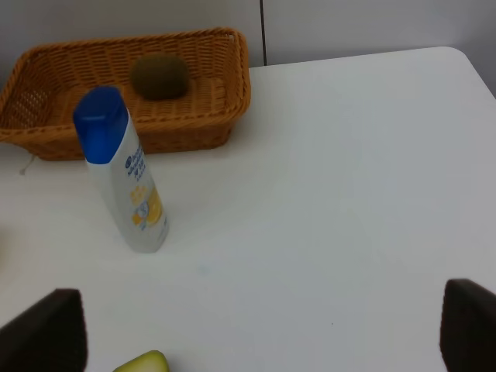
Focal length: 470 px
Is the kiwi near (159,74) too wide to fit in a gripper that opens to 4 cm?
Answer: Yes.
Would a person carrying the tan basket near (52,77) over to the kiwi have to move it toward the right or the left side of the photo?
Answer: right
